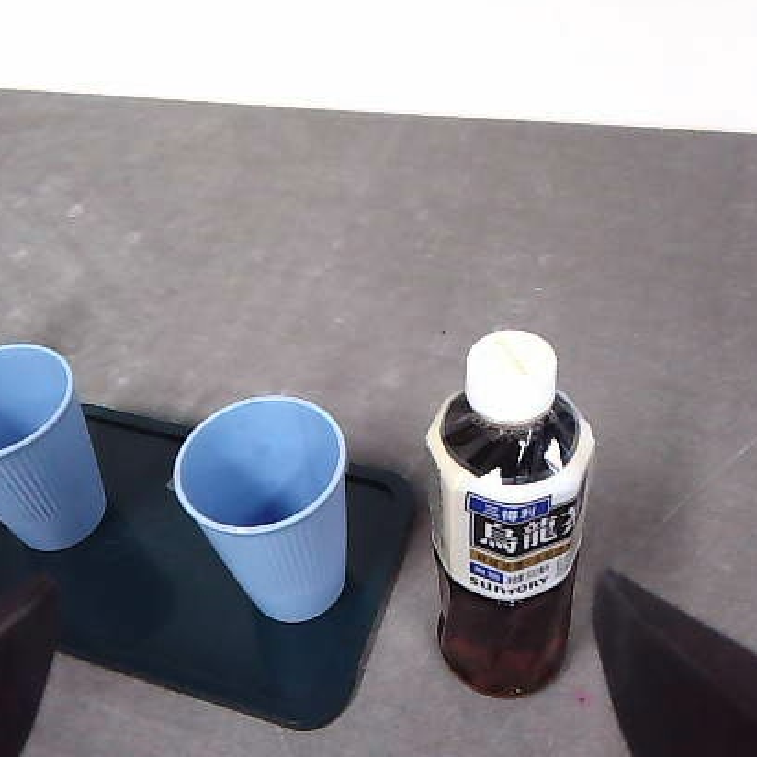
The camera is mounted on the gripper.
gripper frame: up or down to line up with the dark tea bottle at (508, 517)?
down
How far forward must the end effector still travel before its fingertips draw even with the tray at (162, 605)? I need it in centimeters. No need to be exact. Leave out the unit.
29
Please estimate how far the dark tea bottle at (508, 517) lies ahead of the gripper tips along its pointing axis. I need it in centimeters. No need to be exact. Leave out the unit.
16
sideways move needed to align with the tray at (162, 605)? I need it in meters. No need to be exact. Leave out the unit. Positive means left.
+0.09
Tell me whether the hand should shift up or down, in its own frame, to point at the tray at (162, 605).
down
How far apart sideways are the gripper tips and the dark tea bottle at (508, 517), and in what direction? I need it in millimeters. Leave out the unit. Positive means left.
-65
